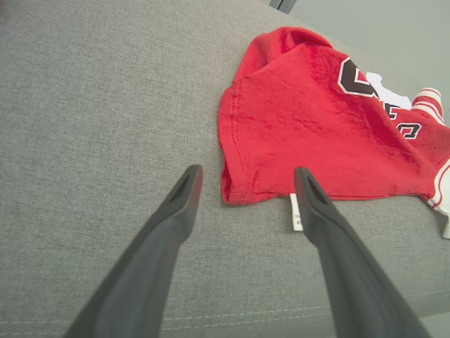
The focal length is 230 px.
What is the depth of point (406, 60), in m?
0.881
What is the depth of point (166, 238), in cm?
6.9
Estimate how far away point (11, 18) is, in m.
0.175
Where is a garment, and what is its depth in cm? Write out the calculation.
Location: (304, 115)
Opposite edges: (339, 199), (344, 54)
Size in pixels = sqrt((344 - 339)**2 + (199 - 54)**2) = 145 px
Real size ~ 15.9 cm
Depth = focal length * real size / size in pixels = 230 * 15.9 / 145 = 25.2 cm
